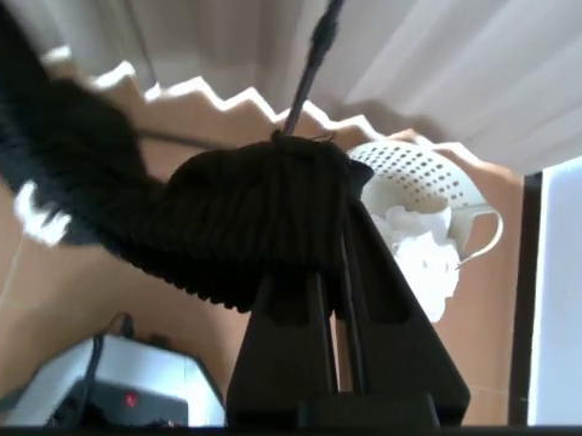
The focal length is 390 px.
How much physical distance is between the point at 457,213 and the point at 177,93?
99.5cm

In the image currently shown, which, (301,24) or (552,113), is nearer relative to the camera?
(301,24)

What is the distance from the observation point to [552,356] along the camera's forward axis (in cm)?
123.8

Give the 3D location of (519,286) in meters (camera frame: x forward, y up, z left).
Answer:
(1.430, -0.251, -0.836)

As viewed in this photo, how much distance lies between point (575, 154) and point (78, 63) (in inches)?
63.69

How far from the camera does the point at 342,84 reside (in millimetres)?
1162

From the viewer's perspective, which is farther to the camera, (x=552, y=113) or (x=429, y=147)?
(x=429, y=147)

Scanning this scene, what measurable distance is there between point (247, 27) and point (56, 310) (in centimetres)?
97.6

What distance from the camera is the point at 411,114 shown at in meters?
1.247

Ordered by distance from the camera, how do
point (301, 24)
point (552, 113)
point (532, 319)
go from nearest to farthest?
point (301, 24), point (552, 113), point (532, 319)

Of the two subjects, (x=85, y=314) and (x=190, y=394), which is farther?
(x=85, y=314)

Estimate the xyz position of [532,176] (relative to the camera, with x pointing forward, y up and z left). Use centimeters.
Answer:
(148.6, 15.9, -92.0)

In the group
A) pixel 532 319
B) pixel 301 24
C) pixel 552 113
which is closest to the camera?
pixel 301 24

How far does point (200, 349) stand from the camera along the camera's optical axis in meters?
1.206

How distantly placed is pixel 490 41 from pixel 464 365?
1.033m

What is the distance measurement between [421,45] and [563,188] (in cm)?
80.7

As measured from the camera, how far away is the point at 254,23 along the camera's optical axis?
1009mm

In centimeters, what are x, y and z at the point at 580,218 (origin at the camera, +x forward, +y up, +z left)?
(124.7, -0.2, -92.6)

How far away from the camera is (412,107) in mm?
1205

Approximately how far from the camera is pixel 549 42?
2.753 ft

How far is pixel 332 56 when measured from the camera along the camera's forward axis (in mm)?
1051

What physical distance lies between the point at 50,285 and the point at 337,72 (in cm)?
105.3

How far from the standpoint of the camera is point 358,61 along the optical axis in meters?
1.037
